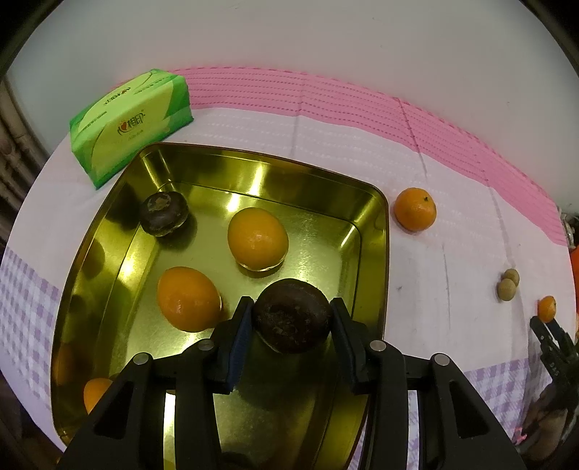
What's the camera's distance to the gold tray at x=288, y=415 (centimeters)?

Close to 11.1 cm.

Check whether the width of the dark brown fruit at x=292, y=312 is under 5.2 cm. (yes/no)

Yes

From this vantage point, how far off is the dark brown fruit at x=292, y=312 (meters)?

About 0.097 m.

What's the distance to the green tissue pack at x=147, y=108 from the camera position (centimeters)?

Its depth is about 15.0 cm.

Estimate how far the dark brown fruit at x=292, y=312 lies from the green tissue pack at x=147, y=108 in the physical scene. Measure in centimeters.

Straight line: 21.7 cm.

